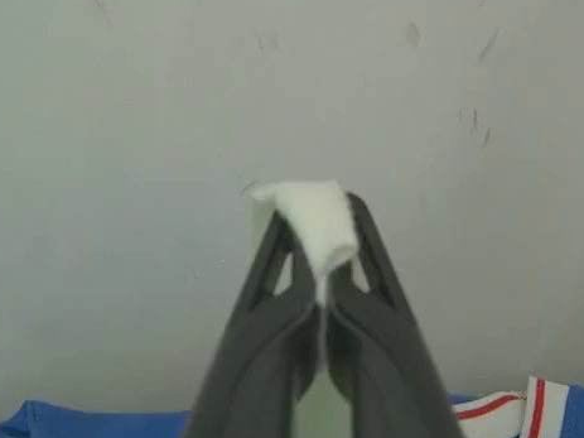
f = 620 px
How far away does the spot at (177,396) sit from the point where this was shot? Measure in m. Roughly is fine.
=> I'd estimate 0.51 metres.
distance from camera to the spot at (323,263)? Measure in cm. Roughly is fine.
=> About 9 centimetres from the camera.
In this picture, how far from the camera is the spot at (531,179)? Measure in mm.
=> I'd estimate 498 millimetres.
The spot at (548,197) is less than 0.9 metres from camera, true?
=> yes
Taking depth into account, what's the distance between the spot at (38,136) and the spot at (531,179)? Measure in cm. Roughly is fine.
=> My estimate is 37 centimetres.
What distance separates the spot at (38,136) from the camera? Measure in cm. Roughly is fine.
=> I'd say 37 centimetres.
